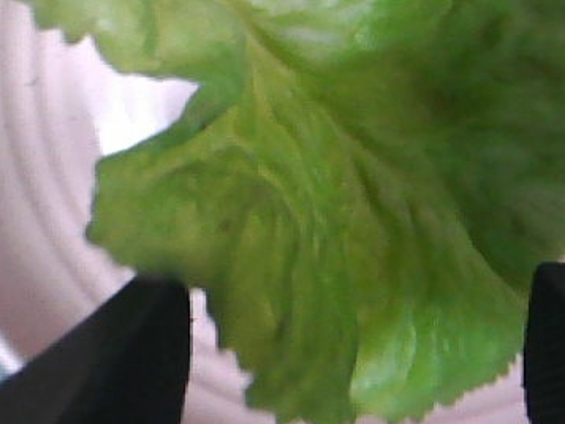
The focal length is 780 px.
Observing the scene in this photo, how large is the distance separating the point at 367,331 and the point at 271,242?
2.9 cm

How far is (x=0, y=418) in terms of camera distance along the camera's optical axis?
0.264 ft

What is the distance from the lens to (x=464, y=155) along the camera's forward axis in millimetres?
159

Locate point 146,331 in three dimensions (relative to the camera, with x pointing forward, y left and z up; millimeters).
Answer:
(99, 16, -14)

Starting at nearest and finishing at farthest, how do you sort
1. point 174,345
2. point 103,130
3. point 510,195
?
point 174,345, point 510,195, point 103,130

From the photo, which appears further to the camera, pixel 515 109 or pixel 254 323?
pixel 515 109

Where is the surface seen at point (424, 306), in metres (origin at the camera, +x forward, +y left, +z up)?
(0.151, -0.027, -0.018)

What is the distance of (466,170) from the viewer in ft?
0.520

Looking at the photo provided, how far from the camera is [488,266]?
15.7 cm

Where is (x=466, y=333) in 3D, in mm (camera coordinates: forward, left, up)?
(150, -35, -23)

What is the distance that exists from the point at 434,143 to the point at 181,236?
0.198ft

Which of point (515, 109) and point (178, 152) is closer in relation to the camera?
point (178, 152)

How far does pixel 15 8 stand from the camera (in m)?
0.172

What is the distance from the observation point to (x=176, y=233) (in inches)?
4.88

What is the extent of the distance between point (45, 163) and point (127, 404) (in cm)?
10.2

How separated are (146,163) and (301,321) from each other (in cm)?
3.8

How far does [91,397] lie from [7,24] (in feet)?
0.372

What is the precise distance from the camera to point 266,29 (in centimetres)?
14.3

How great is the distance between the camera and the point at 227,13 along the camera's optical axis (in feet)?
0.451

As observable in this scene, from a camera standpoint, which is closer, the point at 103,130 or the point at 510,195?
the point at 510,195

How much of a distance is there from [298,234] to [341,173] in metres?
0.018

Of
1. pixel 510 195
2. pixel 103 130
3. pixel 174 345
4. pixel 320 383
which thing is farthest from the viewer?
pixel 103 130

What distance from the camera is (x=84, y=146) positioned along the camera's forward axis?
18.5cm
